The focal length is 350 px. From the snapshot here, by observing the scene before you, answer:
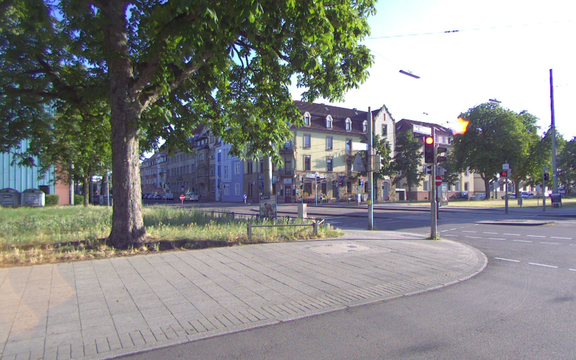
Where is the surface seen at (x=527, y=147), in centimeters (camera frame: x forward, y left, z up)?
(6461, -4378, 569)

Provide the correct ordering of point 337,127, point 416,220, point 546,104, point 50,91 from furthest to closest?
point 337,127, point 546,104, point 416,220, point 50,91

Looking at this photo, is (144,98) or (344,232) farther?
(344,232)

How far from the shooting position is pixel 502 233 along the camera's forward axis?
38.5 ft

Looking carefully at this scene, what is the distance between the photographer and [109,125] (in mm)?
7593

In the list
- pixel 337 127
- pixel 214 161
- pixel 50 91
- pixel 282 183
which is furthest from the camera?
pixel 214 161

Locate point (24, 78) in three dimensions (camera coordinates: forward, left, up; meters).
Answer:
(9.80, 7.34, 2.72)

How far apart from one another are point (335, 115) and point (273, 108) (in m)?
52.0

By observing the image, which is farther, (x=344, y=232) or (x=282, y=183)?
(x=282, y=183)

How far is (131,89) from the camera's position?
768 cm

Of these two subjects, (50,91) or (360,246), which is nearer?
(360,246)

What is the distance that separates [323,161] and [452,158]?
23546 millimetres

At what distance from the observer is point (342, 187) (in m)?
60.9

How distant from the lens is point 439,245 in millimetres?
8851

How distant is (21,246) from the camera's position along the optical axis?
22.9 ft

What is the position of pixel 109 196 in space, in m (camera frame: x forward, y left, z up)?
(7.61, 3.87, -0.35)

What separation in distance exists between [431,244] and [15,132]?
12.7m

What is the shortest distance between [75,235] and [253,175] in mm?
54462

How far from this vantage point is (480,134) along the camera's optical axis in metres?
62.9

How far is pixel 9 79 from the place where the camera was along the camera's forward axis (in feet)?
35.6

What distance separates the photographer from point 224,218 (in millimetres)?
14338

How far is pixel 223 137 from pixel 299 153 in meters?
44.2

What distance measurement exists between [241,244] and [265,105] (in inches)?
173
